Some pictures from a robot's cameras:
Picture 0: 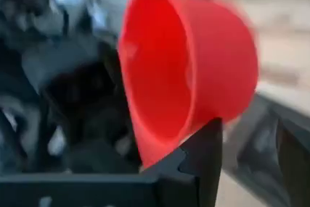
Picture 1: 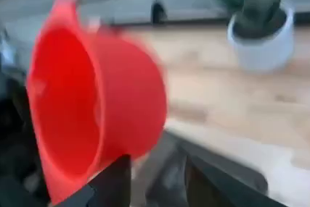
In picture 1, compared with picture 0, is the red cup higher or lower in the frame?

lower

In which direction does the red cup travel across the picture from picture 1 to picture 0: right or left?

right

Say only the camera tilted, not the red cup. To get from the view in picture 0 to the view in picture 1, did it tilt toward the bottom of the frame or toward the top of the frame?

toward the top of the frame

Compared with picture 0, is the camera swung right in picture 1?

yes

